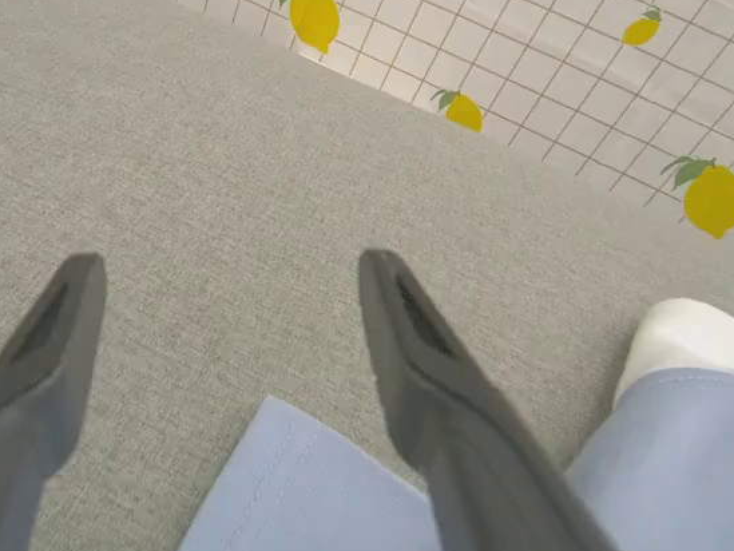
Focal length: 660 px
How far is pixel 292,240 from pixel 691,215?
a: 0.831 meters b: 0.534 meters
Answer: a
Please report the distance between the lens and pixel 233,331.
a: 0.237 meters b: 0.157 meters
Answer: a
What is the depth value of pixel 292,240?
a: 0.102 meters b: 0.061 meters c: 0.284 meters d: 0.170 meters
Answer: c
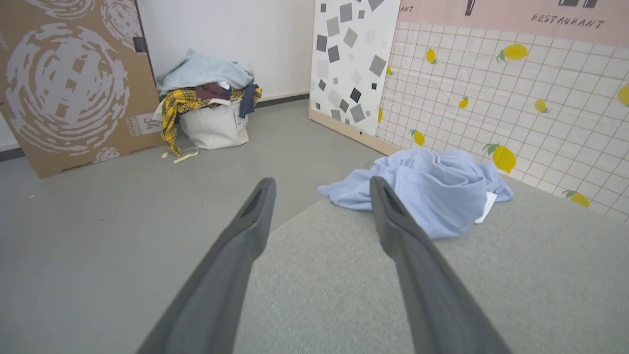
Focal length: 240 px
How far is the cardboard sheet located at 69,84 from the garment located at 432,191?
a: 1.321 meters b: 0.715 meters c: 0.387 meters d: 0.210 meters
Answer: a
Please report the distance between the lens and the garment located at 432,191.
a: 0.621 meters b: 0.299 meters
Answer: b
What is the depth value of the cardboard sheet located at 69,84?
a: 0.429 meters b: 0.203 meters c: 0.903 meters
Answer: c
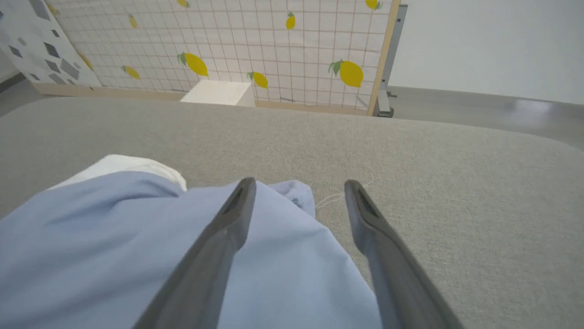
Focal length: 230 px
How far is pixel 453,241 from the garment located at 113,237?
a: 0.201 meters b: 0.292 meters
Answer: b
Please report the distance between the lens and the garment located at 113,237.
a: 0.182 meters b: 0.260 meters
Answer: a
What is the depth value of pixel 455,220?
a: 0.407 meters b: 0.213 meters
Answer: b
